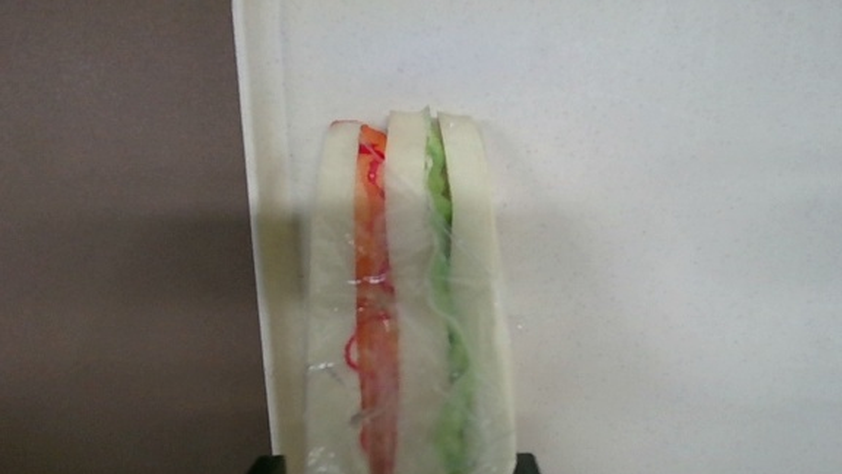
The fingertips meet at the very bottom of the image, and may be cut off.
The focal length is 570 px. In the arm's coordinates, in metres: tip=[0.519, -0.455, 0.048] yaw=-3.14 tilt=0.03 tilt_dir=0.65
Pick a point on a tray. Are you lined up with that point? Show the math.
Tray: pixel (703, 104)
Spot straight below the gripper: (429, 468)
Error right in the image ≈ 0.088 m
Error up in the image ≈ 0.105 m
Image right, in the arm's axes = (cos(yaw), sin(yaw)) = (cos(-3.14), sin(-3.14)) = (-1.000, -0.002)
Image up, in the arm's axes = (-sin(yaw), cos(yaw)) = (0.002, -1.000)
Move = error right × image right + error up × image up = 0.088 × (-1.000, -0.002) + 0.105 × (0.002, -1.000) = (-0.088, -0.105) m
New position = tip + move = (0.519, -0.455) + (-0.088, -0.105) = (0.431, -0.560) m
Distance to move = √((-0.088)² + (-0.105)²) = 0.137 m
Lined up (within 0.02 m)? 0.137 ≥ 0.02, so no
